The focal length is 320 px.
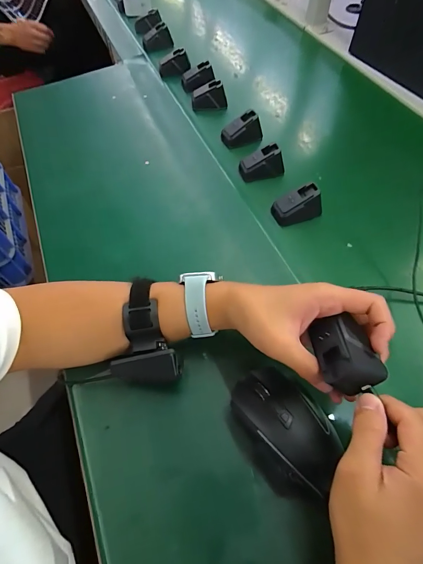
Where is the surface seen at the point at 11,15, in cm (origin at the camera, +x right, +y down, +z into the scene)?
(-70.4, -94.0, 114.3)

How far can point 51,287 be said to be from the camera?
34.2 cm

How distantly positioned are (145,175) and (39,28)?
38.68 inches

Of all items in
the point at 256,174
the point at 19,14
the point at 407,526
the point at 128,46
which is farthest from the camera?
the point at 19,14

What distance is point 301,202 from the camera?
1.484ft

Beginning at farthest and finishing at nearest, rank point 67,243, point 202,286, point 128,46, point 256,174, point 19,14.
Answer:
point 19,14 > point 128,46 > point 256,174 > point 67,243 > point 202,286

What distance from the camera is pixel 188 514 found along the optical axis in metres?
0.637

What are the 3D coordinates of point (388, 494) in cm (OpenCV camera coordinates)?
(11.6, 13.9, 21.2)

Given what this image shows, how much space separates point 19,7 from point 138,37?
2.357 feet

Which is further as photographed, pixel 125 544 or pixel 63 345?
pixel 125 544

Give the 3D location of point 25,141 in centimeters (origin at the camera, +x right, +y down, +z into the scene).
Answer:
(-33.6, -25.4, 58.5)

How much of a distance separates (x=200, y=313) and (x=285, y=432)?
5.14 inches

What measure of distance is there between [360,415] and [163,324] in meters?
0.185

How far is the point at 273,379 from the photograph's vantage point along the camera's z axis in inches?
12.73

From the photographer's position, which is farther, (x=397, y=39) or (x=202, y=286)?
(x=397, y=39)

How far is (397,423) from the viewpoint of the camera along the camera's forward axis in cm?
23.6

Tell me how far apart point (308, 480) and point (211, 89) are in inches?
24.95

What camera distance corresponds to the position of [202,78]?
63.3 cm

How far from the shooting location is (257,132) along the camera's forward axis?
55.4 cm

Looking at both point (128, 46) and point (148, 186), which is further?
point (128, 46)

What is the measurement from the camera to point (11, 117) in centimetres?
95.6

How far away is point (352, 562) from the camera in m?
0.212

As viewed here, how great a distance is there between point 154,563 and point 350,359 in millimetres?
601
